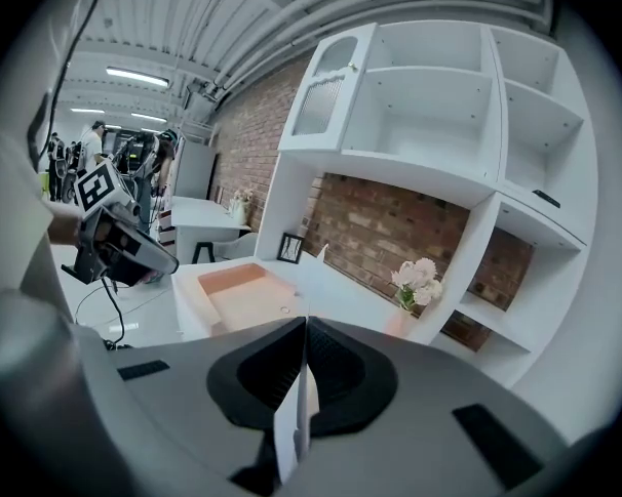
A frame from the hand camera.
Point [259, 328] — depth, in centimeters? Seen from the camera, point [259, 328] lies at a depth of 9 cm.
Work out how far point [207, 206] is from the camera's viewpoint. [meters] In this image, the depth of point [207, 206] is roughly 1.58 m.
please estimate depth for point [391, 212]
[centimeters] Point [391, 212] has a depth from the camera of 61 cm.
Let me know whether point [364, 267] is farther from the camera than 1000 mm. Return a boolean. False
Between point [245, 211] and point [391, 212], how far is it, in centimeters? Point [391, 212] and point [245, 211] sit about 112 cm from each other.
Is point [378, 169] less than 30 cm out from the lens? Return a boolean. False
